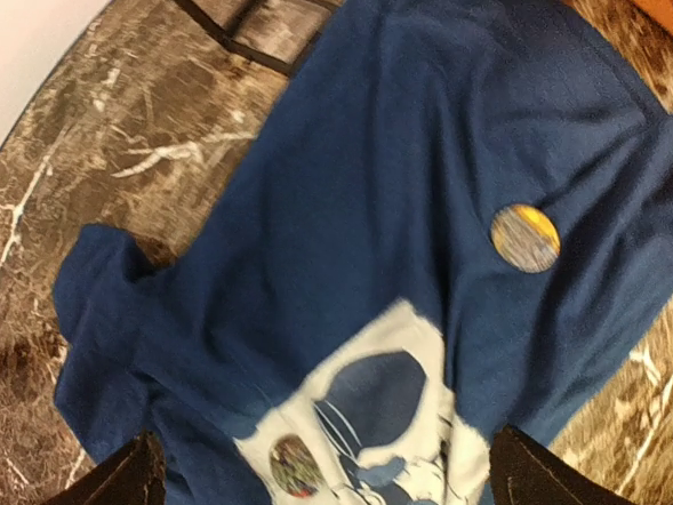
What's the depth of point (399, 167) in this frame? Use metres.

About 0.238 metres

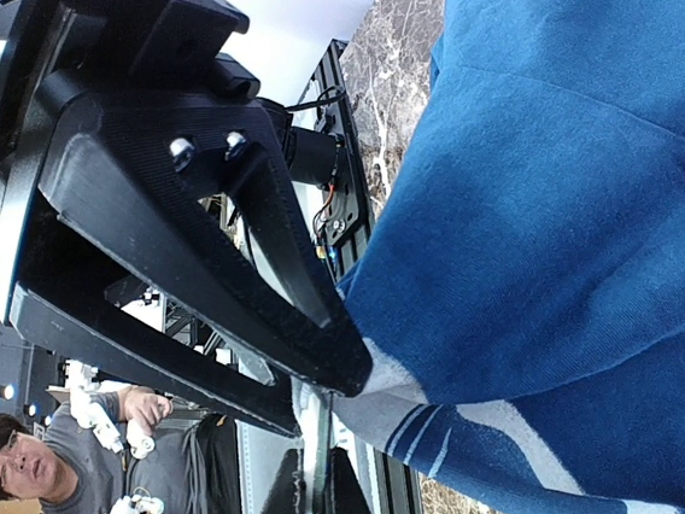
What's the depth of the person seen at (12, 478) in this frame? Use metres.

About 0.658 metres

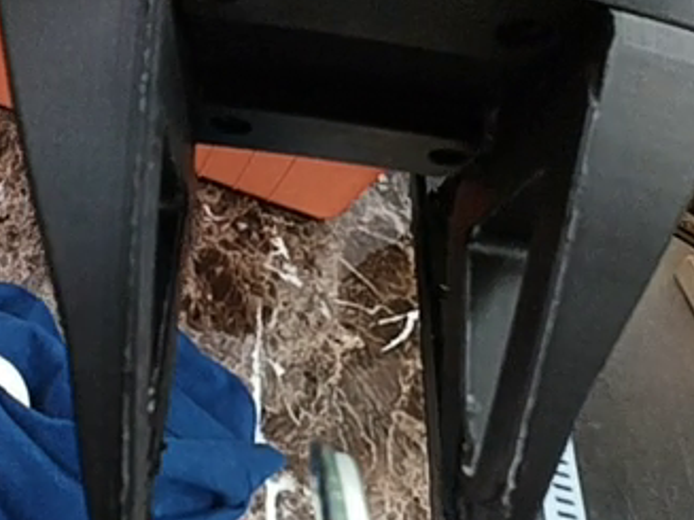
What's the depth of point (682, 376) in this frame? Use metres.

About 0.648 metres

